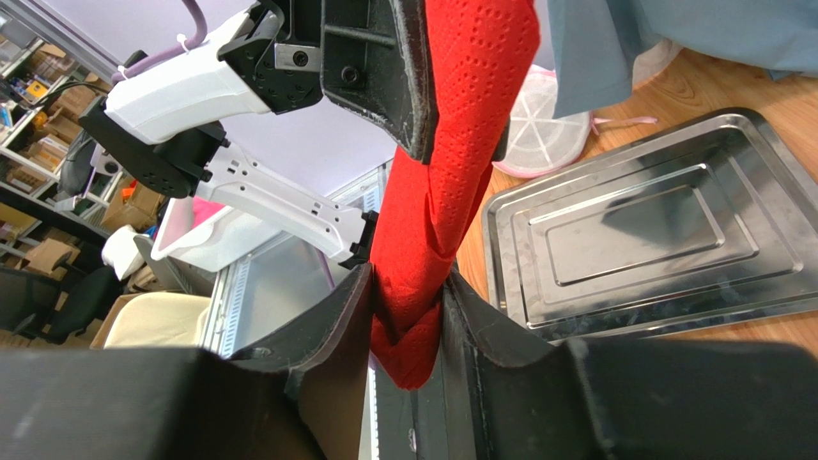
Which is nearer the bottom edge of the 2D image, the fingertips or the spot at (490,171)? the fingertips
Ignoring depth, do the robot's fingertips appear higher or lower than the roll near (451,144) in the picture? lower
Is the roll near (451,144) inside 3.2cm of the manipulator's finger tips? no
